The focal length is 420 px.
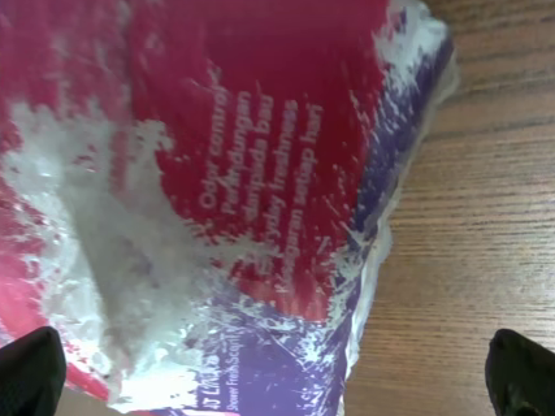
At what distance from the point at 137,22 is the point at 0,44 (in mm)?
31

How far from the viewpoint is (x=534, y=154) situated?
4.56 inches

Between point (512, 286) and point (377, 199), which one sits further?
point (512, 286)

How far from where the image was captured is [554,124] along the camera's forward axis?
0.111 m

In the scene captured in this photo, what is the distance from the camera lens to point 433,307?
0.487 ft

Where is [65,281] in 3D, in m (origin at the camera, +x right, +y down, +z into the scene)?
(-0.055, 0.019, 0.108)

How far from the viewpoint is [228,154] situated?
0.075 metres

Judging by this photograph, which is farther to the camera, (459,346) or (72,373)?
(459,346)

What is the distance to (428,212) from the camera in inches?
5.21

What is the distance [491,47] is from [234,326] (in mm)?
93

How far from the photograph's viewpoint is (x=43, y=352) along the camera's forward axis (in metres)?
0.087

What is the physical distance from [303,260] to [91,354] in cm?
7.0

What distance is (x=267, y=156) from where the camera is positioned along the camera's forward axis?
0.074m

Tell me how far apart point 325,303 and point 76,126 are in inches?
2.36

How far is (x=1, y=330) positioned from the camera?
12.8 cm

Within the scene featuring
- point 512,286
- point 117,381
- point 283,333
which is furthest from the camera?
point 512,286

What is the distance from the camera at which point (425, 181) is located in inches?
5.04

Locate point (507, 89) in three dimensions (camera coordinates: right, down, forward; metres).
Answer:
(0.060, -0.031, 0.110)

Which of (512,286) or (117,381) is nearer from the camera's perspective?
(117,381)

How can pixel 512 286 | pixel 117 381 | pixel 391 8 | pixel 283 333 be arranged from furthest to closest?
pixel 512 286 → pixel 117 381 → pixel 283 333 → pixel 391 8

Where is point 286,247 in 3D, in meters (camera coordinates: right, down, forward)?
(0.002, 0.008, 0.081)
